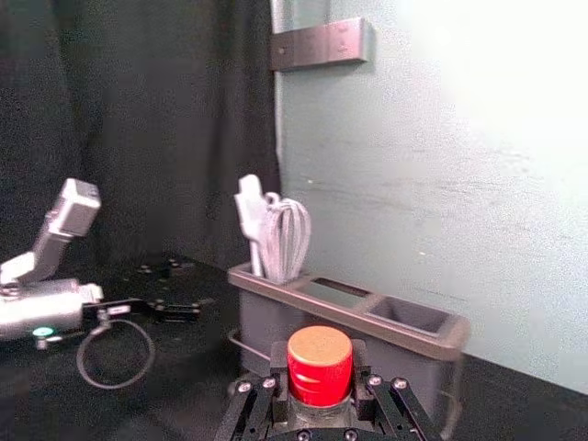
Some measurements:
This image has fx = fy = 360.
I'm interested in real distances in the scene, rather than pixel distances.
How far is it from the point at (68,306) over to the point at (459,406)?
Roughly 18.1 in in a straight line.
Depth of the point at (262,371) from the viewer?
Looks like 15.6 in.
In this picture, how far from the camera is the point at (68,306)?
Roughly 15.1 in from the viewpoint.
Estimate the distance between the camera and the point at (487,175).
The point at (487,175) sits about 28.9 in away.
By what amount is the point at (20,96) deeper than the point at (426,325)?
It's 13.6 in deeper.
